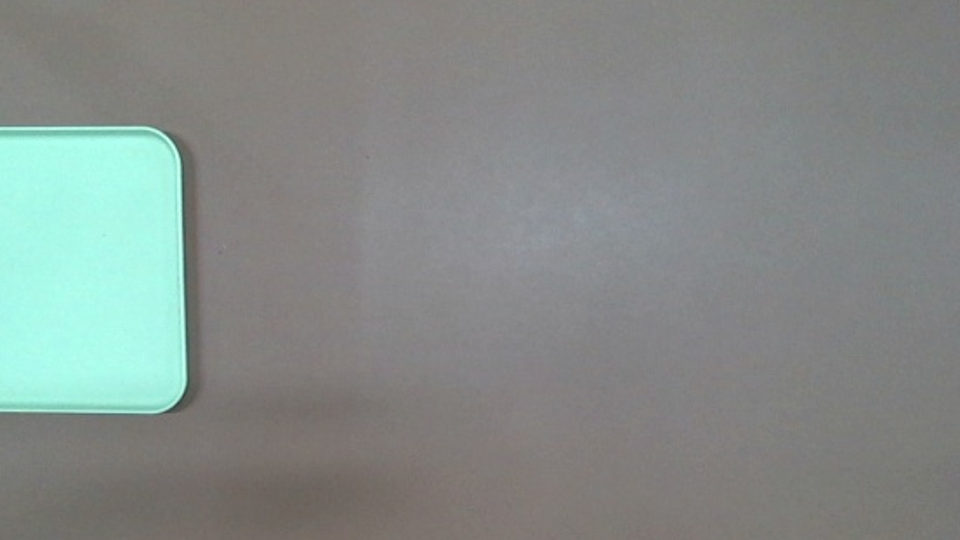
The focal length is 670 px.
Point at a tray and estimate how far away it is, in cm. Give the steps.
Position in the image: (16, 254)
Endpoints: (18, 129), (18, 410)
Span in pixels = 410 − 129 = 281 px
Real span ≈ 26.6 cm
Distance from the camera = focal length × real span / span in pixels = 670 × 26.6 / 281 = 63.4 cm
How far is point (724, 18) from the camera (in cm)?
58.9
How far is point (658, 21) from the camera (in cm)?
59.1
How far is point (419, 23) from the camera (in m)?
0.598
